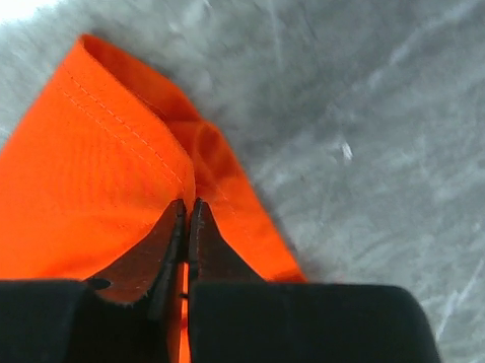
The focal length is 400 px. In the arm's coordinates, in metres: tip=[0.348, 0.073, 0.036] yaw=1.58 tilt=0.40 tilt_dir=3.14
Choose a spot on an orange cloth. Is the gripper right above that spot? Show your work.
Orange cloth: pixel (111, 144)
Spot straight below the gripper: (191, 186)
Offset right in the picture ≈ -0.031 m
Offset up in the picture ≈ 0.019 m
Picture right, in the arm's axes = (cos(yaw), sin(yaw)) = (cos(1.58), sin(1.58)) = (-0.009, 1.000)
Picture up, in the arm's axes = (-sin(yaw), cos(yaw)) = (-1.000, -0.009)
Move = offset right × picture right + offset up × picture up = -0.031 × (-0.009, 1.000) + 0.019 × (-1.000, -0.009) = (-0.019, -0.031) m
Goal = tip + move = (0.348, 0.073) + (-0.019, -0.031) = (0.329, 0.042) m
Distance to move = √((-0.019)² + (-0.031)²) = 0.036 m
Lined up (within 0.02 m)? 0.036 ≥ 0.02, so no
